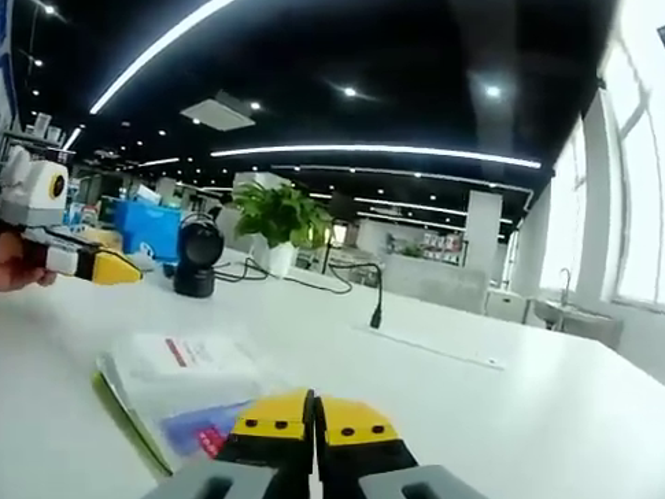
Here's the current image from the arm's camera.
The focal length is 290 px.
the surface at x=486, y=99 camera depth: 2.61 metres
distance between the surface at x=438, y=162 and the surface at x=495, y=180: 1.11 metres
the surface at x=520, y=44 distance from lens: 1.68 metres
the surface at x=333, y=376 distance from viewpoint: 0.30 metres
